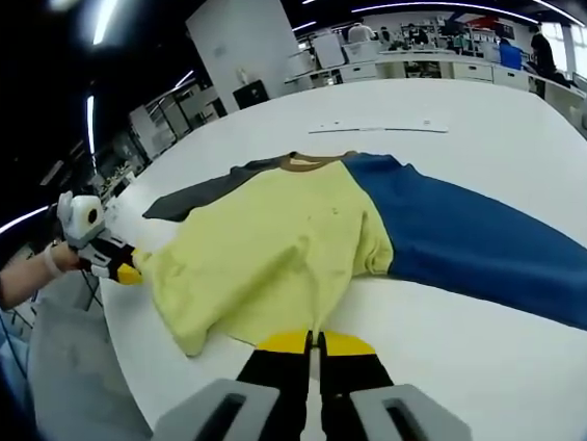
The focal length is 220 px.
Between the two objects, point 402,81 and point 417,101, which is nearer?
point 417,101

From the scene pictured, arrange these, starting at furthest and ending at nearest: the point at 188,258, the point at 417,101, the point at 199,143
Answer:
the point at 199,143 → the point at 417,101 → the point at 188,258

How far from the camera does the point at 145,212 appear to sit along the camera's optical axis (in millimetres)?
535

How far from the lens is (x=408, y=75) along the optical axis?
10.880 feet

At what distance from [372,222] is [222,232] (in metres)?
0.193

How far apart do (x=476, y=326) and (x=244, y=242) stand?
0.241 m

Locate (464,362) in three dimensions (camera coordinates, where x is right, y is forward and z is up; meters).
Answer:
(0.112, 0.088, -0.095)

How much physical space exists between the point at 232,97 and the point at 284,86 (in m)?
0.779

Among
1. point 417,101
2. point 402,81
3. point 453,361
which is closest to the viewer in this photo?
point 453,361

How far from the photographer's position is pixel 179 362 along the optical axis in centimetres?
16.7

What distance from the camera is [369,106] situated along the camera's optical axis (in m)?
0.492

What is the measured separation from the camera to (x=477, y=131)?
0.264m

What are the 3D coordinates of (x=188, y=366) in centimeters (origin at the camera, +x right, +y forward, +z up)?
(-10.7, 16.2, -14.1)

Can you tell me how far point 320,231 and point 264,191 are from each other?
0.489ft

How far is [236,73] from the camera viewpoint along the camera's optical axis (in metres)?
2.352

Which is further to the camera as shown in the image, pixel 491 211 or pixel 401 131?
pixel 401 131

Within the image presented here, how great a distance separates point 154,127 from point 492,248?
254.72 inches

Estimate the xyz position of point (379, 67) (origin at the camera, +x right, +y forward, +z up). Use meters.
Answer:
(0.862, 1.759, 1.630)

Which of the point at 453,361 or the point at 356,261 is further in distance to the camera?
the point at 356,261

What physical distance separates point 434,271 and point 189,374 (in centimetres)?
23.9

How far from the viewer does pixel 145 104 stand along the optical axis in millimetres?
4228

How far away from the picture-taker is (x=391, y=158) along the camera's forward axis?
25.8 centimetres

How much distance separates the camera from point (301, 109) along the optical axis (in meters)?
0.681
